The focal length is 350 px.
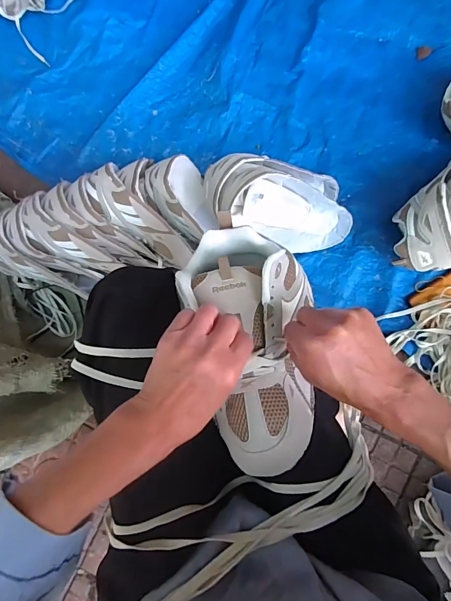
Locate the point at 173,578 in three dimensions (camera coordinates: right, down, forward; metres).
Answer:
(-0.049, 0.265, 0.338)

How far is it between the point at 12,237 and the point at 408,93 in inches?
32.13

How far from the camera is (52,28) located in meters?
0.817

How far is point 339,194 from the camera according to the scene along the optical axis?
2.382ft

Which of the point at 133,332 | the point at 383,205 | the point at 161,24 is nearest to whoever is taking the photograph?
the point at 133,332

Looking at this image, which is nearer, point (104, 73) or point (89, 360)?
point (89, 360)

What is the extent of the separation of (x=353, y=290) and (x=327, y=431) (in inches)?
15.62

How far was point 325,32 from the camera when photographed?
748mm

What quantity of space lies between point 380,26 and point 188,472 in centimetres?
92.2

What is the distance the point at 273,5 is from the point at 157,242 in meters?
0.607

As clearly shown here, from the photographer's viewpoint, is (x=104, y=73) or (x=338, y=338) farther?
(x=104, y=73)

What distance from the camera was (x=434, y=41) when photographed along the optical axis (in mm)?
725

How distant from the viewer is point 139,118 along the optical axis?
0.781 meters

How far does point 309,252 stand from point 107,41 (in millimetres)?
669

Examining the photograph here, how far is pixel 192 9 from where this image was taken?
31.65 inches

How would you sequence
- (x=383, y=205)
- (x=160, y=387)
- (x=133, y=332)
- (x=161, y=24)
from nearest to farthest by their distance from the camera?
(x=160, y=387) < (x=133, y=332) < (x=383, y=205) < (x=161, y=24)

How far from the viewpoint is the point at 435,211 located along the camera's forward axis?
1.866 feet

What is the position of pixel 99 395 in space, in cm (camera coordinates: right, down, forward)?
(-13.1, 9.9, 37.0)

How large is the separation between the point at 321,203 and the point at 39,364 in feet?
1.870

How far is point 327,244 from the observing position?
28.01 inches

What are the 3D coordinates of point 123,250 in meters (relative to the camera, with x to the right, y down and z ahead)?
(-0.189, -0.093, 0.658)

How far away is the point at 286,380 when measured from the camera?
0.349 metres
